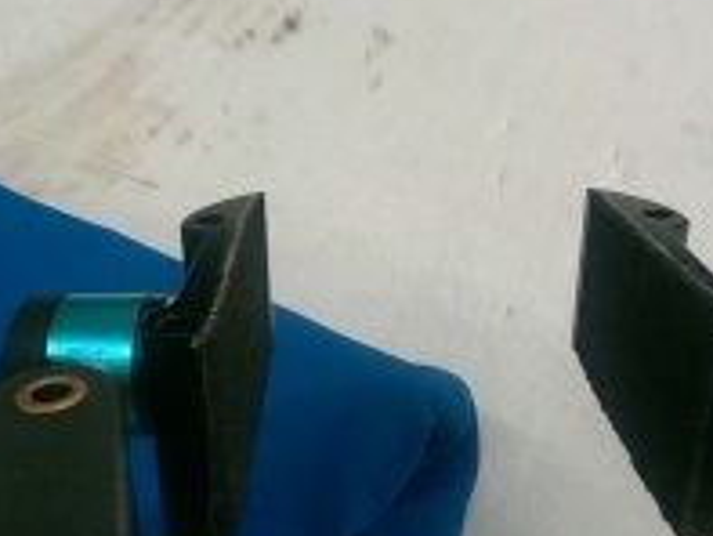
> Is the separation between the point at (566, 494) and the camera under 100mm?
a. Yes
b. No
b. No
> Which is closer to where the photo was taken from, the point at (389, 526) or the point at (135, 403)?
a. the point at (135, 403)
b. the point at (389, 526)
a. the point at (135, 403)
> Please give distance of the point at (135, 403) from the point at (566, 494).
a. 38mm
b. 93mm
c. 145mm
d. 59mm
b. 93mm
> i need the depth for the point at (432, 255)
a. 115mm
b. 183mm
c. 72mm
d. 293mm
b. 183mm
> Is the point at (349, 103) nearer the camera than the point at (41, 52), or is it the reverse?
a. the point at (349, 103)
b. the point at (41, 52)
a. the point at (349, 103)
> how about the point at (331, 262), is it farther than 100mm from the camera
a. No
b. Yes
b. Yes
